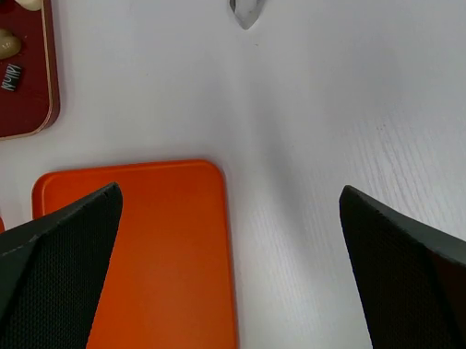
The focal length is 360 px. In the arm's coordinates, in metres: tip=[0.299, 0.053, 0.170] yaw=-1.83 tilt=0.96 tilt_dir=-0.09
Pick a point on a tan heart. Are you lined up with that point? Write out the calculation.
Tan heart: at (5, 45)
Spot straight below the gripper: (274, 184)
Offset right in the picture ≈ -0.256 m
Offset up in the picture ≈ 0.130 m
Picture right, in the arm's axes = (cos(yaw), sin(yaw)) = (cos(-1.83), sin(-1.83)) = (-0.256, -0.967)
Picture up, in the arm's axes = (-sin(yaw), cos(yaw)) = (0.967, -0.256)
Move = offset right * picture right + offset up * picture up = -0.256 * (-0.256, -0.967) + 0.130 * (0.967, -0.256) = (0.191, 0.214) m
Goal = tip + move = (0.299, 0.053) + (0.191, 0.214) = (0.490, 0.267) m
Distance to move = sqrt(0.191^2 + 0.214^2) = 0.287 m
Lined up (within 0.02 m)? 0.287 >= 0.02, so no
